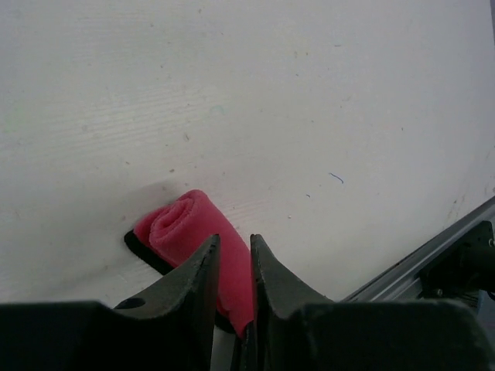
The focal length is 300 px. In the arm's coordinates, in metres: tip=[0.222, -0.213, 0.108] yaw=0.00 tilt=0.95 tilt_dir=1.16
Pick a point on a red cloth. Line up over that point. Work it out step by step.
Red cloth: at (175, 228)
Spot straight below the gripper: (200, 226)
Gap right in the picture ≈ -0.016 m
Gap up in the picture ≈ 0.000 m
Picture right, in the arm's axes = (cos(yaw), sin(yaw)) = (cos(0.00), sin(0.00)) = (1.000, 0.000)
Picture up, in the arm's axes = (-sin(yaw), cos(yaw)) = (0.000, 1.000)
Move = gap right · picture right + gap up · picture up = -0.016 · (1.000, 0.000) + 0.000 · (0.000, 1.000) = (-0.016, 0.000) m
New position = tip + move = (0.222, -0.213) + (-0.016, 0.000) = (0.206, -0.213) m
Length of the move = √((-0.016)² + 0.000²) = 0.016 m
Already lined up (within 0.02 m)? 0.016 < 0.02, so yes
